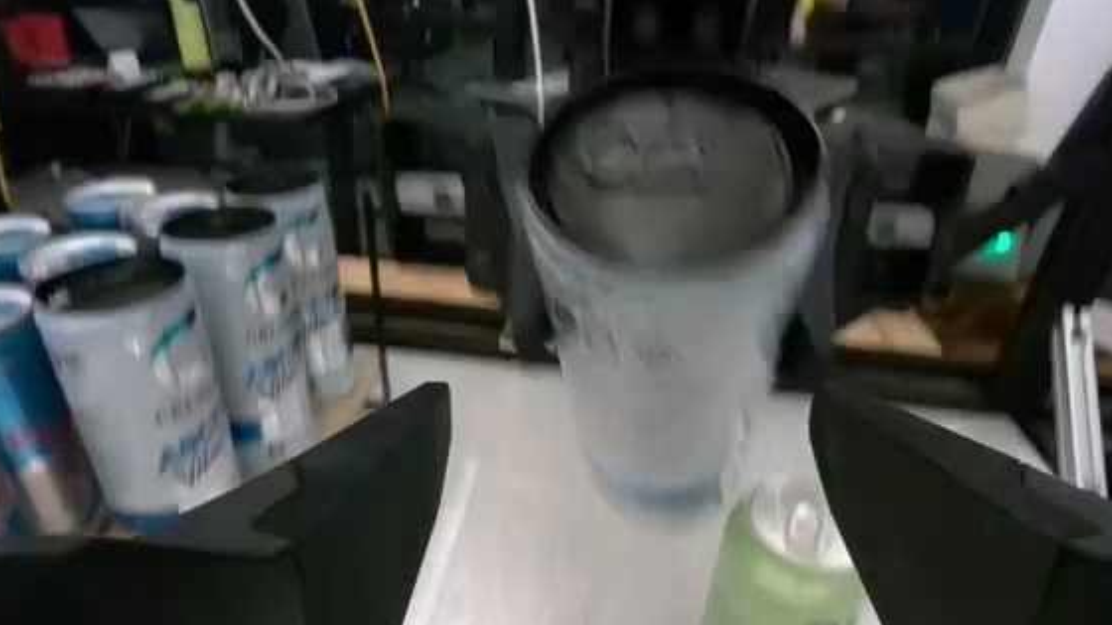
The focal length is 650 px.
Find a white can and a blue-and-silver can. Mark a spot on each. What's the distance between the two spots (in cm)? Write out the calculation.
White can: pixel (288, 193), depth ≈ 37.0 cm
Blue-and-silver can: pixel (116, 312), depth ≈ 24.7 cm
Difference across the image ≈ 6.7 cm
Depth difference = 37.0 − 24.7 = 12.3 cm
Total distance = √(difference across the image² + depth difference²) = √(6.7² + 12.3²) = 14.0 cm
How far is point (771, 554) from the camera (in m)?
0.255
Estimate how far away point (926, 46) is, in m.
3.076
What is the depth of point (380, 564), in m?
0.078
